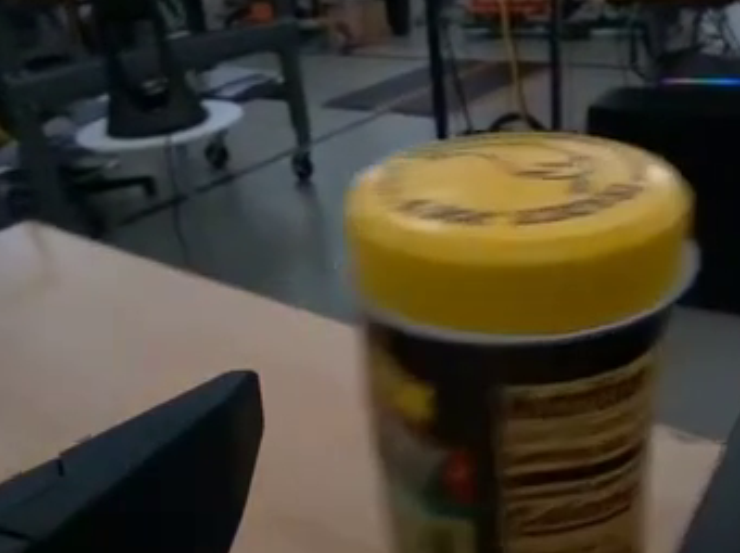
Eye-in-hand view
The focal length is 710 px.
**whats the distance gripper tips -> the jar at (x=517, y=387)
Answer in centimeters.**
1.7 cm

